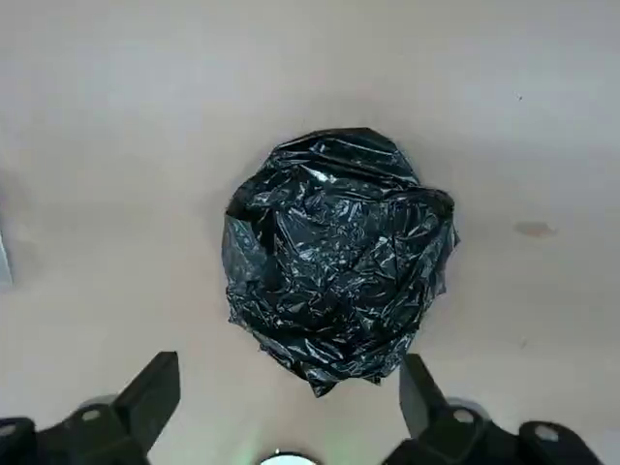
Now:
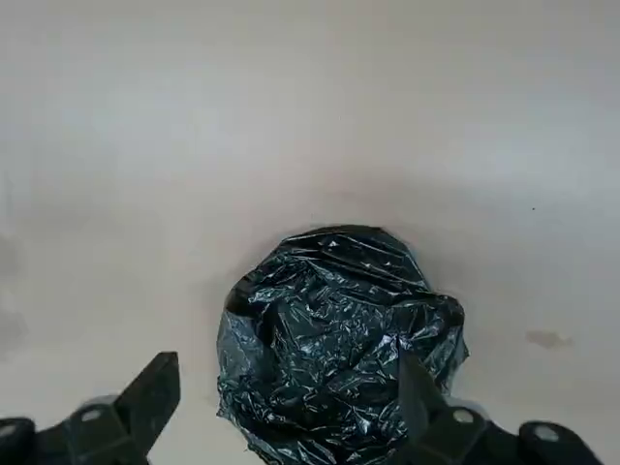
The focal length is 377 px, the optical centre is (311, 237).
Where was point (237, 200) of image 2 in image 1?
[228, 112]
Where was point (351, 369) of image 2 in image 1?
[351, 270]
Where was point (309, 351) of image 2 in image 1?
[310, 257]
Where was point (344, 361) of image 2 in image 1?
[344, 264]
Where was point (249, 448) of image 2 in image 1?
[261, 348]
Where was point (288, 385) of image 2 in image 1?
[292, 291]
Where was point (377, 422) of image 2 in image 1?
[379, 320]
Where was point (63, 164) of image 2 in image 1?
[53, 89]
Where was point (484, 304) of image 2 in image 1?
[475, 199]
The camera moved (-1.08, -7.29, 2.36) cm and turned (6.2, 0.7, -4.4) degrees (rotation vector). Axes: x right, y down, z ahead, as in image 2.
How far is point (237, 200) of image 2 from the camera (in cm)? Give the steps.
Same point in image 1: (228, 112)
Lens distortion: small
With the camera's turn undone = (228, 112) rotated by (-6.2, -0.7, 4.4) degrees = (234, 150)
Shift in y = 150 - 200 = -50 px
Pixels from centre = 150 - 237 = -87 px
Depth = (focal length * move down - pixels from centre * move ahead) / shift = (377 * (-7.29) - (-87) * 2.36) / (-50) = (-2748.33 - (-205.32)) / (-50) = -2543.01 / (-50) = 50.9 cm
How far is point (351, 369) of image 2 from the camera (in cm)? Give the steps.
Same point in image 1: (351, 270)
Lens distortion: small
With the camera's turn undone = (351, 270) rotated by (-6.2, -0.7, 4.4) degrees = (343, 314)
Shift in y = 314 - 369 = -55 px
Pixels from centre = 314 - 237 = 77 px
Depth = (focal length * move down - pixels from centre * move ahead) / shift = (377 * (-7.29) - 77 * 2.36) / (-55) = (-2748.33 - 181.72) / (-55) = -2930.05 / (-55) = 53.3 cm
